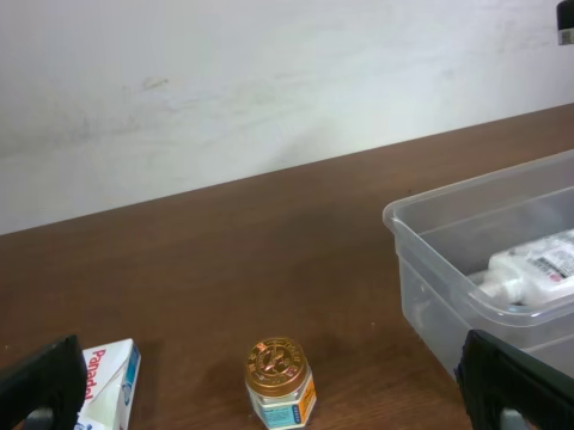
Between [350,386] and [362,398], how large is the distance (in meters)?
0.012

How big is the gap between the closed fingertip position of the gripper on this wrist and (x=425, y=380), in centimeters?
22.1

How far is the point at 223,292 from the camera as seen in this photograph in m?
0.390

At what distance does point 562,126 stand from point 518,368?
694mm

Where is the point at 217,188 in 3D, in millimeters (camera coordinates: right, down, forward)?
(-111, -43, 614)

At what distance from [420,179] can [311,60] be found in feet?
0.777

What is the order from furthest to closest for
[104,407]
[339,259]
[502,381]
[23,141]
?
[23,141] > [339,259] > [104,407] > [502,381]

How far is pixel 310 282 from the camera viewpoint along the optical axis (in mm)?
383

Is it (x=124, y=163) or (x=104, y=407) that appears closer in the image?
(x=104, y=407)

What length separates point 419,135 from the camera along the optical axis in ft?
2.197

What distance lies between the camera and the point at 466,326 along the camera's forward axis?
0.731 feet

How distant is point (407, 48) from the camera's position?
0.600 metres

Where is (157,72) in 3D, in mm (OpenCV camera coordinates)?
(-182, -200, 538)

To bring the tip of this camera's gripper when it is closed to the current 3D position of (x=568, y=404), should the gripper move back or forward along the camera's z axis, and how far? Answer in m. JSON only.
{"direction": "back", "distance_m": 0.033}

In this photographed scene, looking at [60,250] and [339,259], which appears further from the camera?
[60,250]

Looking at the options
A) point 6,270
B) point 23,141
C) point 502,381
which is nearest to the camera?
point 502,381

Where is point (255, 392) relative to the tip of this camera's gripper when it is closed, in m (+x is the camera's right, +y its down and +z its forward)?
(-0.016, 0.076, 0.145)

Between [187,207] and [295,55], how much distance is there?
0.903ft

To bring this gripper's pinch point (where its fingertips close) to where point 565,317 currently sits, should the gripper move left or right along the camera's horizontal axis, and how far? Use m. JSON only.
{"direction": "right", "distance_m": 0.145}

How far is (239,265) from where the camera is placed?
1.394 feet

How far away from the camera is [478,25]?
0.609 meters

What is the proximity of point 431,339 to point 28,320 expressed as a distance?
15.55 inches

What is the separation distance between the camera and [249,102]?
584mm

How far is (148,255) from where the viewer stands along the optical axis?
47.4 cm

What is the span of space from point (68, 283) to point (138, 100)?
26.9cm

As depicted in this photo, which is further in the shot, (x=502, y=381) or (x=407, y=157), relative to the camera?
(x=407, y=157)

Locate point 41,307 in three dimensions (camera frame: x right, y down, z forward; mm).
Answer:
(-269, 102, 415)
